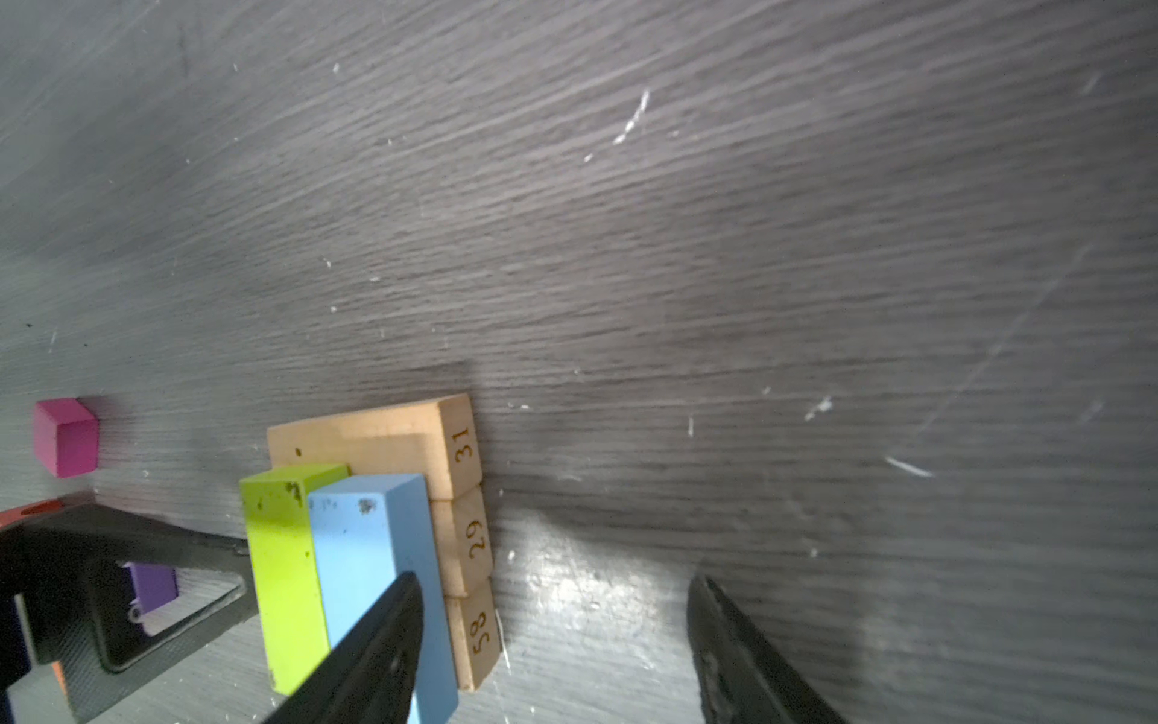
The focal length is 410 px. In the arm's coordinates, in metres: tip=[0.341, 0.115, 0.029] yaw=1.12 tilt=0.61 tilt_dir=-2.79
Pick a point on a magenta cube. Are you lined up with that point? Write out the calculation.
Magenta cube: at (78, 431)
Going straight down, the gripper lands at: (578, 563)
Offset right in the image ≈ -0.276 m
Offset up in the image ≈ 0.011 m
Image right, in the arm's axes = (cos(yaw), sin(yaw)) = (cos(1.12), sin(1.12)) = (0.436, 0.900)
Image up, in the arm's axes = (-sin(yaw), cos(yaw)) = (-0.900, 0.436)
Move = offset right · image right + offset up · image up = -0.276 · (0.436, 0.900) + 0.011 · (-0.900, 0.436) = (-0.130, -0.244) m
New position = tip + move = (0.341, 0.115) + (-0.130, -0.244) = (0.211, -0.129) m
Distance to move = √((-0.130)² + (-0.244)²) = 0.276 m
Lined up (within 0.02 m)? 0.276 ≥ 0.02, so no
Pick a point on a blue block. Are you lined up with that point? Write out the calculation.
Blue block: at (371, 526)
Going straight down, the gripper lands at: (578, 563)
Offset right in the image ≈ -0.042 m
Offset up in the image ≈ 0.013 m
Image right, in the arm's axes = (cos(yaw), sin(yaw)) = (cos(1.12), sin(1.12)) = (0.436, 0.900)
Image up, in the arm's axes = (-sin(yaw), cos(yaw)) = (-0.900, 0.436)
Move = offset right · image right + offset up · image up = -0.042 · (0.436, 0.900) + 0.013 · (-0.900, 0.436) = (-0.030, -0.032) m
New position = tip + move = (0.341, 0.115) + (-0.030, -0.032) = (0.311, 0.083) m
Distance to move = √((-0.030)² + (-0.032)²) = 0.044 m
Lined up (within 0.02 m)? 0.044 ≥ 0.02, so no
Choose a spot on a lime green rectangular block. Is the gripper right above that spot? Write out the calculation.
Lime green rectangular block: at (275, 491)
Going straight down, the gripper lands at: (578, 563)
Offset right in the image ≈ -0.078 m
Offset up in the image ≈ 0.016 m
Image right, in the arm's axes = (cos(yaw), sin(yaw)) = (cos(1.12), sin(1.12)) = (0.436, 0.900)
Image up, in the arm's axes = (-sin(yaw), cos(yaw)) = (-0.900, 0.436)
Move = offset right · image right + offset up · image up = -0.078 · (0.436, 0.900) + 0.016 · (-0.900, 0.436) = (-0.048, -0.063) m
New position = tip + move = (0.341, 0.115) + (-0.048, -0.063) = (0.293, 0.052) m
Distance to move = √((-0.048)² + (-0.063)²) = 0.079 m
Lined up (within 0.02 m)? 0.079 ≥ 0.02, so no
